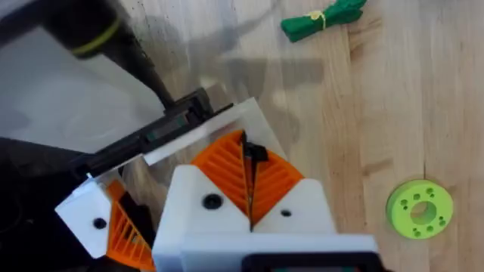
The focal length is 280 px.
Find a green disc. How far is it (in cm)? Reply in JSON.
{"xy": [419, 195], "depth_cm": 39.1}
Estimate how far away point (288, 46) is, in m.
0.36
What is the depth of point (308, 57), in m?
0.36
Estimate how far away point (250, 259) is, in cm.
10.3
